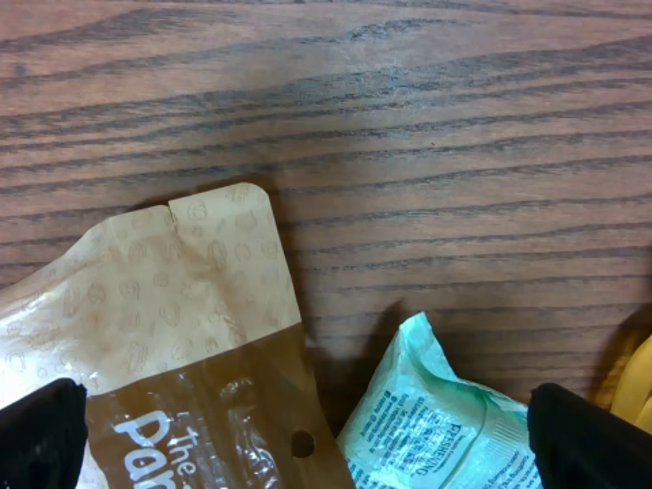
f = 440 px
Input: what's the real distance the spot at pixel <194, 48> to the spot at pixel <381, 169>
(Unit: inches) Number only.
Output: 2.6
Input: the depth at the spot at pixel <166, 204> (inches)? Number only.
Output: 5.5
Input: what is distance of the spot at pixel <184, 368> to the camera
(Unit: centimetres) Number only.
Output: 11.8
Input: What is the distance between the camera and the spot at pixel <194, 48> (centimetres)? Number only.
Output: 13.1
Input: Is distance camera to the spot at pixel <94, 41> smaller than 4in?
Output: No.
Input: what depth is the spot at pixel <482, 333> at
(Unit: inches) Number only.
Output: 5.9
